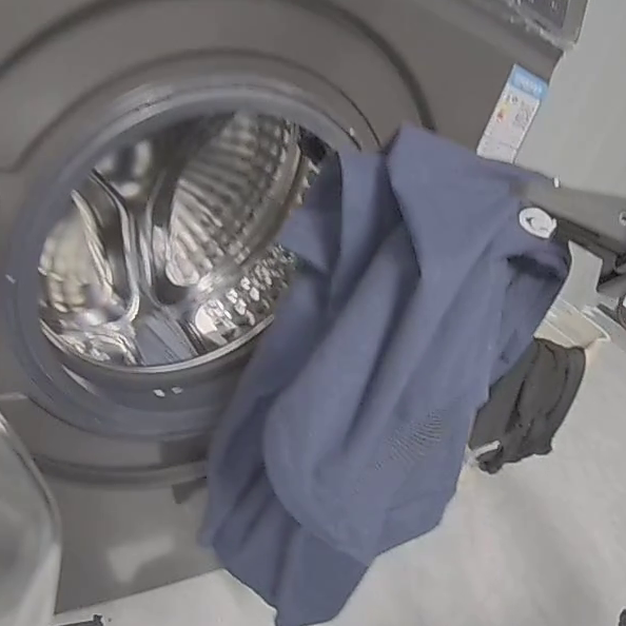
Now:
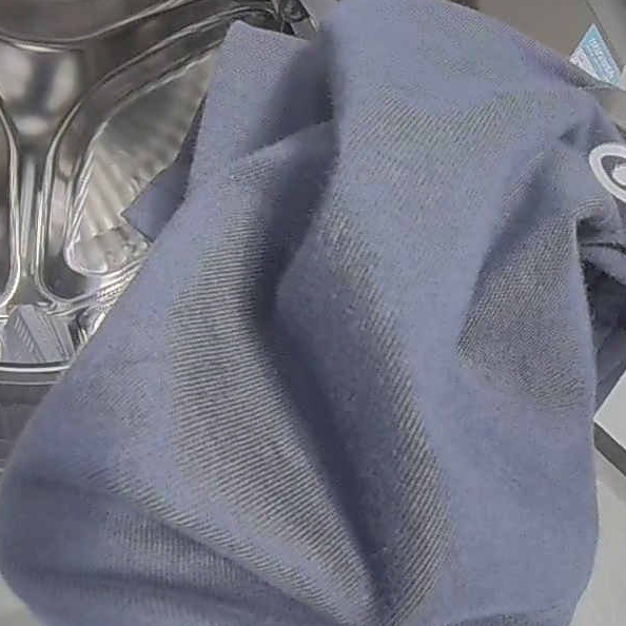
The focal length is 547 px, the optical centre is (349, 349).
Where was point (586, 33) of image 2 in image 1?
[510, 73]
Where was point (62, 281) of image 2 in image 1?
[168, 293]
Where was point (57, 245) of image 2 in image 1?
[160, 268]
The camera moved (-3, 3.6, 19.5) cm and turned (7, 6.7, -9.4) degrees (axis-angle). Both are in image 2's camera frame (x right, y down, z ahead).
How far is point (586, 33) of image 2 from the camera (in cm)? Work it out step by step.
In image 1: (510, 73)
Lens distortion: too large to triangulate
Depth ≈ 32.1 cm
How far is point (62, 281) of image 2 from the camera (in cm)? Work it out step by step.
In image 1: (168, 293)
Lens distortion: too large to triangulate
Depth ≈ 55.8 cm
